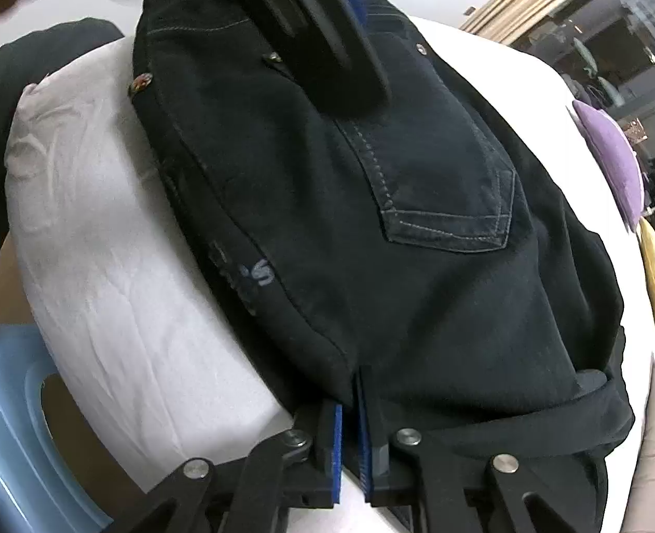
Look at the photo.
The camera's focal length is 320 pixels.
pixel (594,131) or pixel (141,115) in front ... Pixel (141,115)
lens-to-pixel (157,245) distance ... 0.094 metres
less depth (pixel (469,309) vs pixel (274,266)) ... Pixel (274,266)
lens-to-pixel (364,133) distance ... 0.131 metres
